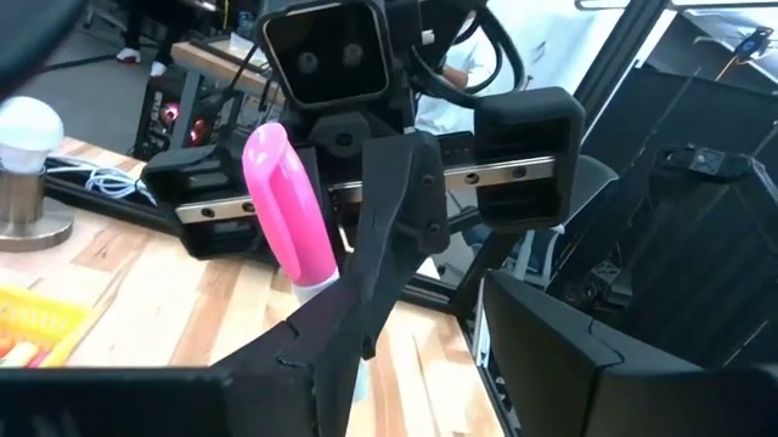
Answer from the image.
<question>Because of the yellow bin at <41, 321>, which side of the frame is the safe lane, right or left?
(A) left
(B) right</question>
<answer>B</answer>
<question>Does a rightward nudge carry the yellow bin at <41, 321> toward the centre or away from the centre of the image?
(A) toward the centre
(B) away from the centre</question>
<answer>A</answer>
